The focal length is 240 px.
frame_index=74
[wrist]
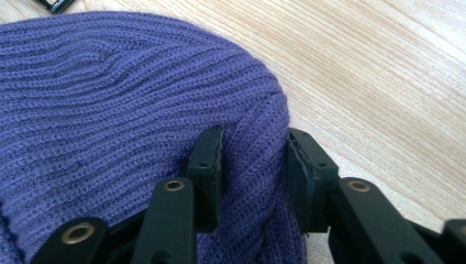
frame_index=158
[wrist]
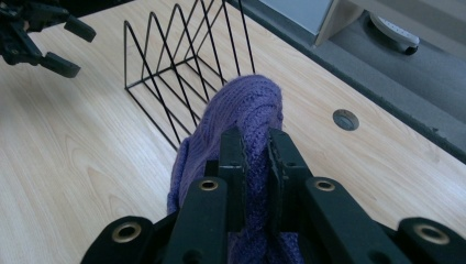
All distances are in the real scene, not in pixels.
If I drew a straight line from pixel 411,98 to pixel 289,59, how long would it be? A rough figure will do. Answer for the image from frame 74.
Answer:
In the real scene, pixel 411,98 and pixel 289,59 are separated by 0.06 metres, point to point.
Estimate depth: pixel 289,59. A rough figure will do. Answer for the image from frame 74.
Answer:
Relative to the camera, pixel 289,59 sits at a depth of 0.12 metres.
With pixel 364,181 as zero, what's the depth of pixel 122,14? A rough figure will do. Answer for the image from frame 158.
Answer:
From the viewpoint, pixel 122,14 is farther than pixel 364,181 by approximately 0.18 metres.
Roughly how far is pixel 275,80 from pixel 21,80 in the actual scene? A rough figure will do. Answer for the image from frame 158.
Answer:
Measured in 3D, the distance from pixel 275,80 to pixel 21,80 is 0.45 metres.
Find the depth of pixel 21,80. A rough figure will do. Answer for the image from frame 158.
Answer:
The camera's distance to pixel 21,80 comes out to 0.41 metres.
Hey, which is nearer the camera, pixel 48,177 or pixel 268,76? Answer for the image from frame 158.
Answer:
Comparing pixel 48,177 with pixel 268,76, the nearer to the camera is pixel 48,177.
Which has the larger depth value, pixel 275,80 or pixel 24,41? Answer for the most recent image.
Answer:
Of the pair pixel 275,80 and pixel 24,41, the one farther out is pixel 275,80.
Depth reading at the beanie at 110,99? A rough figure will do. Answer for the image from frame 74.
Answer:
The beanie at 110,99 appears at a camera distance of 0.10 metres.
